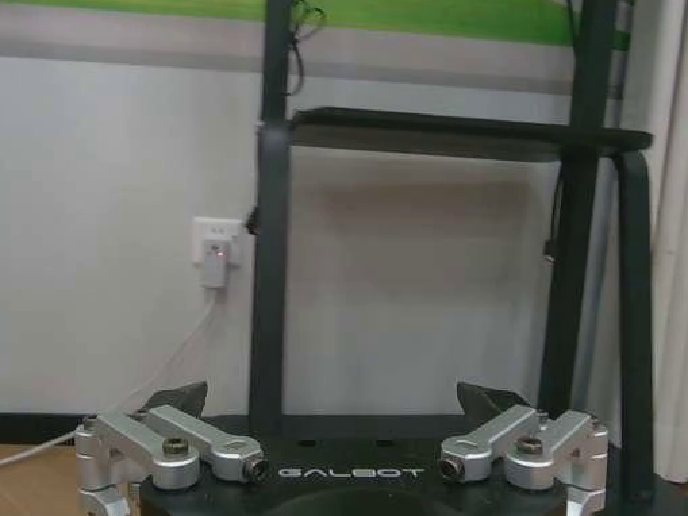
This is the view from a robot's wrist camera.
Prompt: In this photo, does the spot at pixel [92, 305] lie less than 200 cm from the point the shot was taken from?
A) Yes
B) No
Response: A) Yes

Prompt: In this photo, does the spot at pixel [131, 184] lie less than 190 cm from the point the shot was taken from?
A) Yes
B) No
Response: A) Yes

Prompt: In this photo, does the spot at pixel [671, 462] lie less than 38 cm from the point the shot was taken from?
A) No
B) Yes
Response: A) No

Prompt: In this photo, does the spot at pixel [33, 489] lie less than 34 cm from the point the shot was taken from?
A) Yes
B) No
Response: B) No

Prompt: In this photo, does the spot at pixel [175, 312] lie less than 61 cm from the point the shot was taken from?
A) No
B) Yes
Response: A) No

